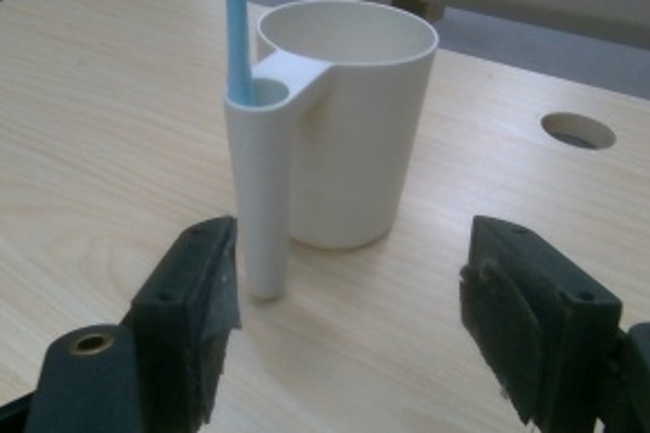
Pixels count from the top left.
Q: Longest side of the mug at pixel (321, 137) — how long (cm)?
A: 14.0 centimetres.
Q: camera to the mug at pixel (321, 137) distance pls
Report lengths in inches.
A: 7.6 inches.
